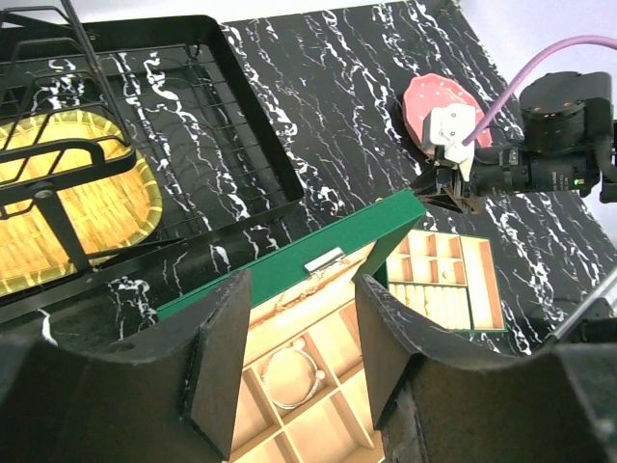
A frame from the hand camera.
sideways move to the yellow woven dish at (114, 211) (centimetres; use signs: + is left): 21
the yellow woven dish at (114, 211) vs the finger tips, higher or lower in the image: higher
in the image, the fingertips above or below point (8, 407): above
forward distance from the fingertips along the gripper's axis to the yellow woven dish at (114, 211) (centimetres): 20
